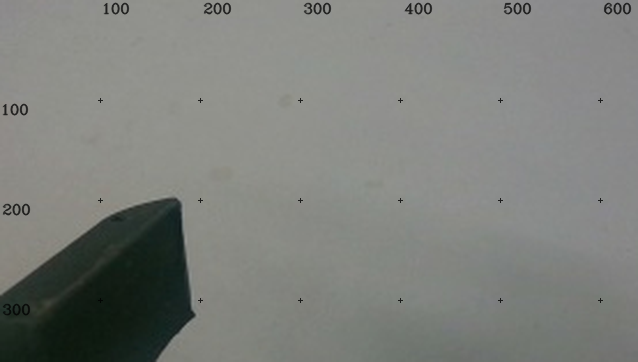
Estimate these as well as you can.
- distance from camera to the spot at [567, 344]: 13.4 cm.
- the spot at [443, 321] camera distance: 14.4 cm.
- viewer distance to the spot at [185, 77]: 22.8 cm.
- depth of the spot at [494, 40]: 21.7 cm.
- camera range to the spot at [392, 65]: 21.5 cm.
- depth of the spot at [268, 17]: 25.1 cm.
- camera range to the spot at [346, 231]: 16.6 cm.
